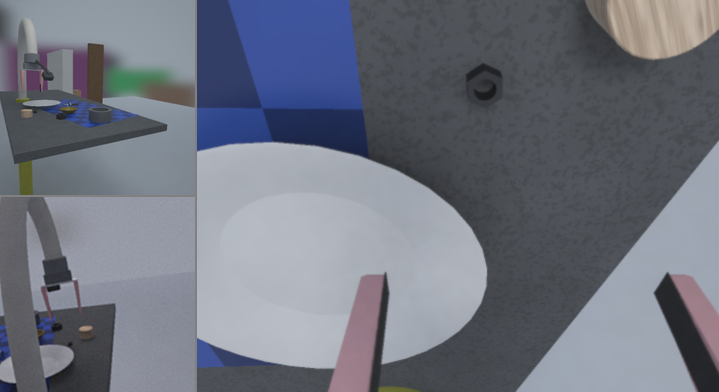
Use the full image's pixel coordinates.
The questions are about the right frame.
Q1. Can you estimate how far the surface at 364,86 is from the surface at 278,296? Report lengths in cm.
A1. About 17.5 cm.

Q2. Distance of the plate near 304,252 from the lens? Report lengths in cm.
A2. About 25.4 cm.

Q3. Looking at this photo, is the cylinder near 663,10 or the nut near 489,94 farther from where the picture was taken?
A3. The nut.

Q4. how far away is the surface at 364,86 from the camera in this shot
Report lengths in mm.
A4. About 188 mm.

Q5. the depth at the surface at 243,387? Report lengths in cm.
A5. About 38.0 cm.

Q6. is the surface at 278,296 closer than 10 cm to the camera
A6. No.

